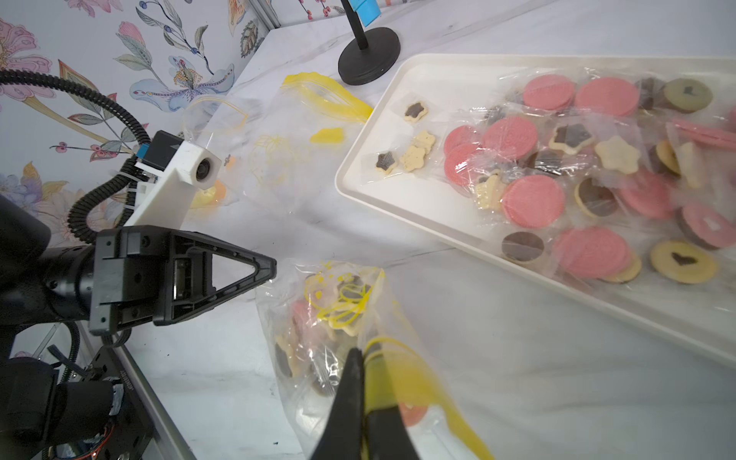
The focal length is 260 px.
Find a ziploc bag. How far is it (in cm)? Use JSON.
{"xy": [287, 163], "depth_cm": 42.4}
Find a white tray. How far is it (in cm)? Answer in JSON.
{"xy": [450, 79], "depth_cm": 34.3}
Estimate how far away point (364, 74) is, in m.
0.418
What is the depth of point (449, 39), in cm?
38.7
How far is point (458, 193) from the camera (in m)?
0.274
